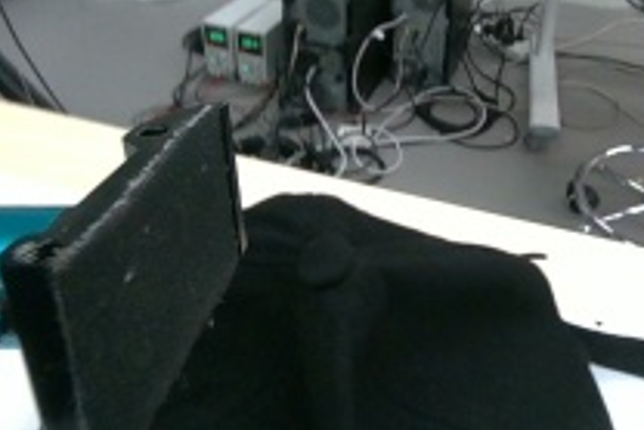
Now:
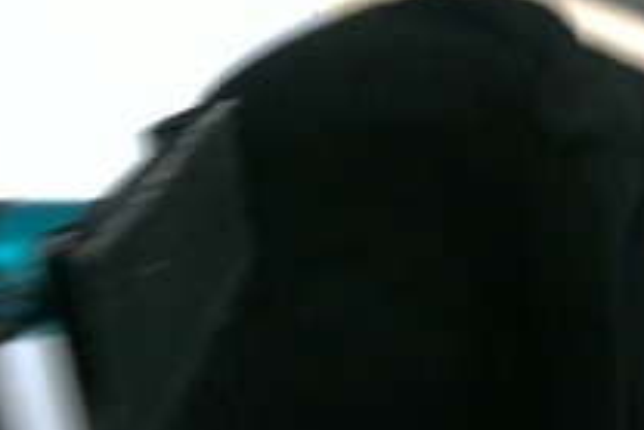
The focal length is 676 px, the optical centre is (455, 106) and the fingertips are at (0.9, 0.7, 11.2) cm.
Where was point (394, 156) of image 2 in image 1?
[224, 316]
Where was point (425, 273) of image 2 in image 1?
[247, 397]
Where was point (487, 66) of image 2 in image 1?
[281, 248]
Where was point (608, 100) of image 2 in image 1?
[339, 256]
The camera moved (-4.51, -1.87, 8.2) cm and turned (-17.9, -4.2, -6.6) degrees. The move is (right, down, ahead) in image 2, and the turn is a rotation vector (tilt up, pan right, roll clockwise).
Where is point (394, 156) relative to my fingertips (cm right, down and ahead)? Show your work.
Same point in image 1: (224, 316)
Lens distortion: small
With the camera's turn undone = (224, 316) rotated by (17.9, 4.2, 6.6) degrees = (277, 74)
Disparity in x = 277 - 394 = -117 px
Pixels from centre = 277 - 455 = -178 px
Depth = (focal length · move right - pixels from centre · move ahead) / disparity = (676 · (-4.51) - (-178) · 8.2) / (-117) = (-3048.76 - (-1459.6)) / (-117) = -1589.16 / (-117) = 13.6 cm
Right of the camera = (x - centre x) · depth / focal length = (394 - 455) · 13.6 / 676 = -1.2 cm
Down from the camera = (y - centre y) · depth / focal length = (156 - 106) · 13.6 / 676 = 1.0 cm
Offset = (right, down, depth) - fingertips = (-1.2, 1.0, 13.6) - (0.9, 0.7, 11.2) = (-2.1, 0.3, 2.4) cm
Would closing now pinch that exact spot? no
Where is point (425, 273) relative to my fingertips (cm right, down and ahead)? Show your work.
Same point in image 1: (247, 397)
Lens distortion: small
With the camera's turn undone = (247, 397) rotated by (17.9, 4.2, 6.6) degrees = (296, 147)
Disparity in x = 296 - 425 = -129 px
Pixels from centre = 296 - 455 = -159 px
Depth = (focal length · move right - pixels from centre · move ahead) / disparity = (676 · (-4.51) - (-159) · 8.2) / (-129) = (-3048.76 - (-1303.8)) / (-129) = -1744.96 / (-129) = 13.5 cm
Right of the camera = (x - centre x) · depth / focal length = (425 - 455) · 13.5 / 676 = -0.6 cm
Down from the camera = (y - centre y) · depth / focal length = (273 - 106) · 13.5 / 676 = 3.3 cm
Offset = (right, down, depth) - fingertips = (-0.6, 3.3, 13.5) - (0.9, 0.7, 11.2) = (-1.5, 2.6, 2.3) cm
Would closing now pinch that exact spot? no
